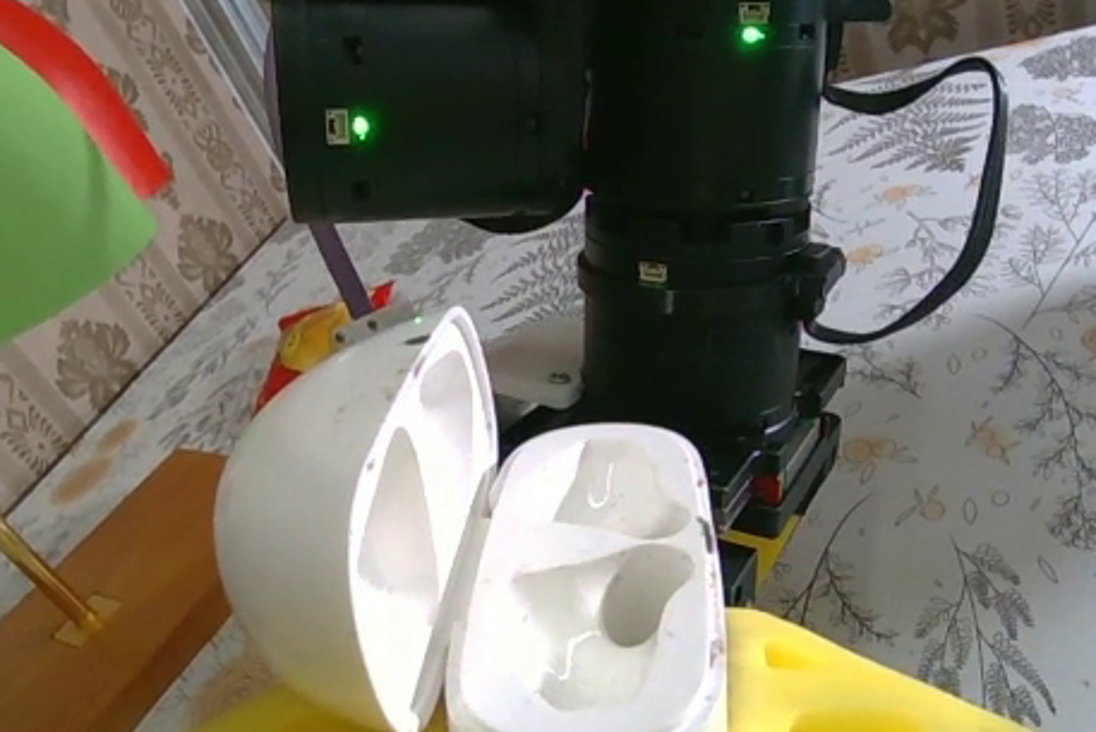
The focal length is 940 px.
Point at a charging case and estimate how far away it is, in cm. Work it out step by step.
Pixel: (399, 574)
Opposite edges: (231, 603), (723, 603)
Span in the image = 723 - 231 = 492 px
Physical span ≈ 3.6 cm
Depth = focal length · physical span / span in the image = 940 · 3.6 / 492 = 6.9 cm
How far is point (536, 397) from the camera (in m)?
0.255
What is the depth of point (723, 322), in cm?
22.0
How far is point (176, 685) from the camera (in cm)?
39.4
